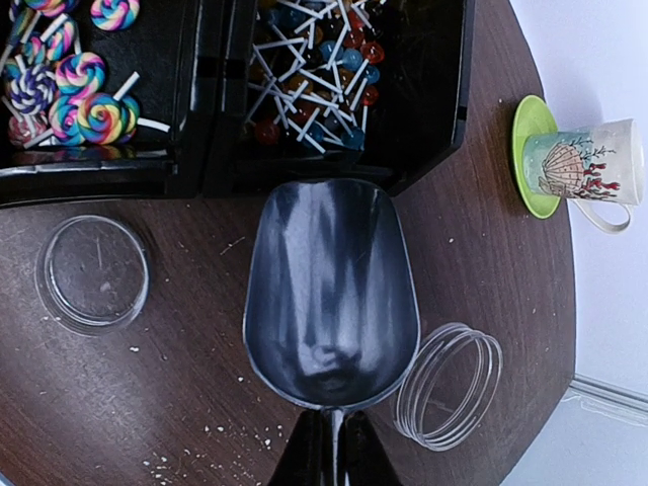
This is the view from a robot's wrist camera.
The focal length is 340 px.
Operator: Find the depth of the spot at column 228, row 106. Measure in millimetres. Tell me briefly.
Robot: I'd say 110 millimetres.
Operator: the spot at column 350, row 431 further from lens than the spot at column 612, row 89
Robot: no
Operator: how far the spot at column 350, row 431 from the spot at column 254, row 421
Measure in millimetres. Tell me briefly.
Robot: roughly 174 millimetres
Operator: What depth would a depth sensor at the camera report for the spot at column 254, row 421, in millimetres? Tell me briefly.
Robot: Approximately 219 millimetres.
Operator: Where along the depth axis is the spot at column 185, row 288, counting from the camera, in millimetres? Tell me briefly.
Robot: Close to 190 millimetres.
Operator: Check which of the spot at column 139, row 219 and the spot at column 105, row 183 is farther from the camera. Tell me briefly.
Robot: The spot at column 139, row 219 is the farther one.
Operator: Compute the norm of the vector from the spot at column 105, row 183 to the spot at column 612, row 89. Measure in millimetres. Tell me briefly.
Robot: That's roughly 544 millimetres.
